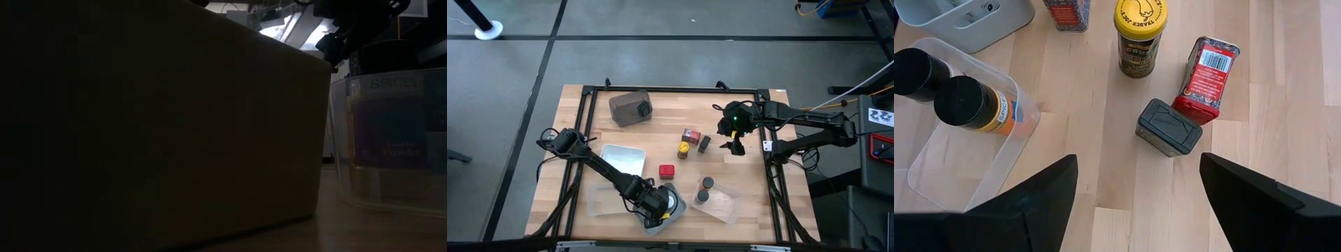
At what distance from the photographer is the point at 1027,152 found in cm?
30.0

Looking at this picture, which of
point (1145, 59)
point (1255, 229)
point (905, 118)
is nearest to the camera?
point (1255, 229)

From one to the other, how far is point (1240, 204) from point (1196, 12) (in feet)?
1.03

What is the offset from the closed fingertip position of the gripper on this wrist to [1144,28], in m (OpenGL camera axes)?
(0.015, 0.105, -0.094)

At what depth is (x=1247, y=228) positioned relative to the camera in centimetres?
7.5

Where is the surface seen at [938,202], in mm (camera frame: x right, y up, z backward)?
(-233, -100, -294)

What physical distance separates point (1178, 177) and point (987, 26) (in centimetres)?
31.2

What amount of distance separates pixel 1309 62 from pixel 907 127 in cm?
55.7

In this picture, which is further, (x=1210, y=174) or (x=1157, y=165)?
(x=1157, y=165)

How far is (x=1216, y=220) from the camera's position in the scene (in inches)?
10.77

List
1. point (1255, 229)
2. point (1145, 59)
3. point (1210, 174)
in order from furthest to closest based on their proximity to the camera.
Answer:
point (1145, 59) > point (1210, 174) > point (1255, 229)

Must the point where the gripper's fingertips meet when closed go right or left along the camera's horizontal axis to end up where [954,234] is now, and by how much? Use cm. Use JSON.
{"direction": "left", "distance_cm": 3.7}

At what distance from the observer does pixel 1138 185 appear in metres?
0.28

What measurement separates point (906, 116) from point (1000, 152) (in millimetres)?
182

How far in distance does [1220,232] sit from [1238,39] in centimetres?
25.4

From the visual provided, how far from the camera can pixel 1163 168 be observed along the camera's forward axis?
0.29 meters

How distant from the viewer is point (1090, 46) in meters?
0.32

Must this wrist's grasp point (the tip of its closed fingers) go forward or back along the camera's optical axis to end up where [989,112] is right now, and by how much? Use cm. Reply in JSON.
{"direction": "forward", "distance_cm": 9.8}

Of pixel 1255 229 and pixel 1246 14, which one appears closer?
pixel 1255 229

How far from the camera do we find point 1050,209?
0.242ft

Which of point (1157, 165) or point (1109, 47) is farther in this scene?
point (1109, 47)

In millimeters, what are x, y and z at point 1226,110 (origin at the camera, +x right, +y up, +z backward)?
(144, 19, -295)

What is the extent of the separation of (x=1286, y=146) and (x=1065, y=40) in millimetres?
327

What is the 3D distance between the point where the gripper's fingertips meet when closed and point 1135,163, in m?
0.18

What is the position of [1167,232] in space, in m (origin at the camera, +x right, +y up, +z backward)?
(0.062, -0.129, -0.274)

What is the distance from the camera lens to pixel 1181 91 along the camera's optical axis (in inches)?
9.51

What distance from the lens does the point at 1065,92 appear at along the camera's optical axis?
12.23 inches
